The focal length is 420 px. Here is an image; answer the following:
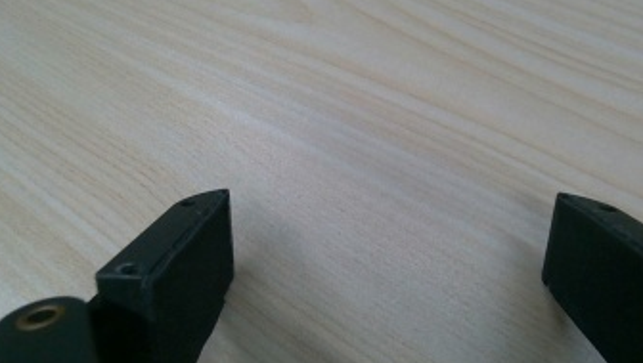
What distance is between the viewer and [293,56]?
0.143 meters

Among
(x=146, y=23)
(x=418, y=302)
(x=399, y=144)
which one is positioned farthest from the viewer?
(x=146, y=23)

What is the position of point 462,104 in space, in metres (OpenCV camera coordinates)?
(0.045, -0.025, 0.130)

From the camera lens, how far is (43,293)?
0.109m

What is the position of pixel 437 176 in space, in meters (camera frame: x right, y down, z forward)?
(0.033, -0.001, 0.118)

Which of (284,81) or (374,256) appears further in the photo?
(284,81)

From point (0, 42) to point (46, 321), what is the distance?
0.464 feet

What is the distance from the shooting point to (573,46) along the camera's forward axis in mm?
139

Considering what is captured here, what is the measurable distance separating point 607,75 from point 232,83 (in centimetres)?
12.5

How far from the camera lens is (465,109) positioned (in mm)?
129

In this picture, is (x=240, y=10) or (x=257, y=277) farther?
(x=240, y=10)

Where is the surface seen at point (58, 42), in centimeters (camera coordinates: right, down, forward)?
(-9.2, -4.8, 15.1)

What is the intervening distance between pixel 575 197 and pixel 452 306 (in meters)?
0.039

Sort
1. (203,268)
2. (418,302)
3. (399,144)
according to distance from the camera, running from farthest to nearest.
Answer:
(399,144)
(418,302)
(203,268)

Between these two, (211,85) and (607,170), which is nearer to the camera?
(607,170)

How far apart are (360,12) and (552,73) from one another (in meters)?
0.070

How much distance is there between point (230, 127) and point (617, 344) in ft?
0.360

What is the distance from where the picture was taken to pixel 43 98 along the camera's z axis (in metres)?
0.139

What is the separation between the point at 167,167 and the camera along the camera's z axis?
124mm

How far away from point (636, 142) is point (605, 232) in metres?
0.070

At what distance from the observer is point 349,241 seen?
0.111 m

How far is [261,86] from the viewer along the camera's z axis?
0.137 meters

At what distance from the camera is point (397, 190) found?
0.117m
